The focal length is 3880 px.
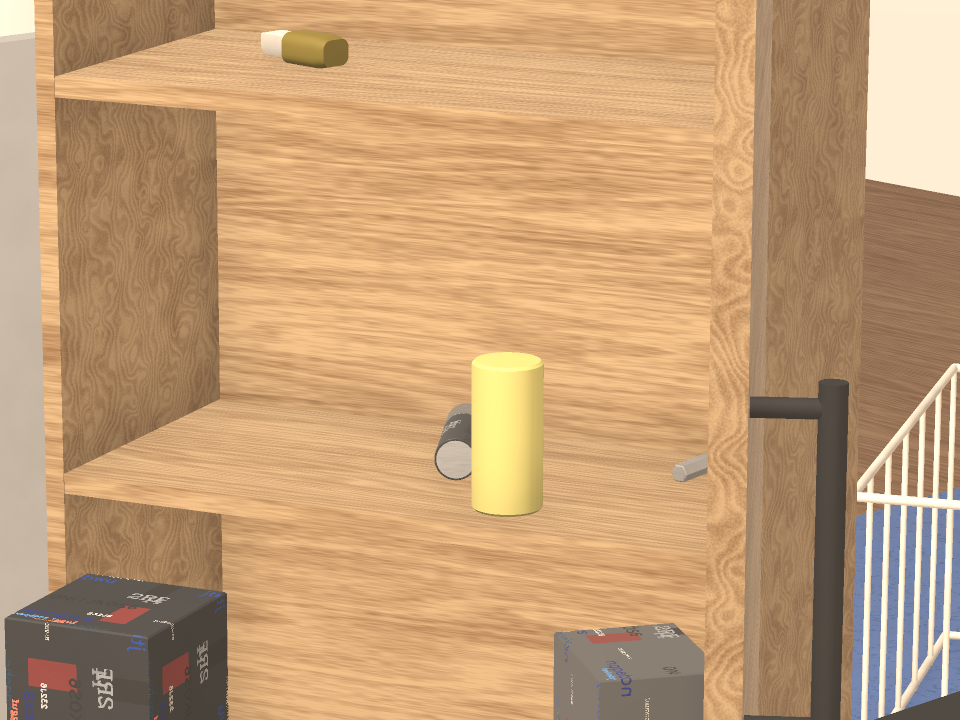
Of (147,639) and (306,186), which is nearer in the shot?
(147,639)

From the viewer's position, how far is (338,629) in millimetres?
2037

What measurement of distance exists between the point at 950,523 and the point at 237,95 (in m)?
0.447

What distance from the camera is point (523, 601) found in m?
1.988

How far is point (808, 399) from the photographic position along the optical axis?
55.14 inches

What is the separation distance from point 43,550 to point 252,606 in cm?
49.6

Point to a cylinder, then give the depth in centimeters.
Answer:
[507, 434], 180.9 centimeters

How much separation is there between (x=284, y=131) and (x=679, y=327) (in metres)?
0.233

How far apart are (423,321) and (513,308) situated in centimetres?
5.1

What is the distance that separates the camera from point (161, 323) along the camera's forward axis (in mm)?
1968

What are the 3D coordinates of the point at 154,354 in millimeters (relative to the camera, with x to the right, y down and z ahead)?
(-165, -3, 1965)

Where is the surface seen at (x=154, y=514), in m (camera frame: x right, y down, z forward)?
(-0.166, 0.079, 1.982)

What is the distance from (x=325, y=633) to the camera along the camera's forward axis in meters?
2.041

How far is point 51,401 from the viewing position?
1.885 metres

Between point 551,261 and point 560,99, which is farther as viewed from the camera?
point 551,261

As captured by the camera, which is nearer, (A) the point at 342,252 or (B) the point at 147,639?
(B) the point at 147,639

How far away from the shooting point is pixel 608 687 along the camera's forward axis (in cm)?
183.8

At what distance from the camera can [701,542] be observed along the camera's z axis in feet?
5.839
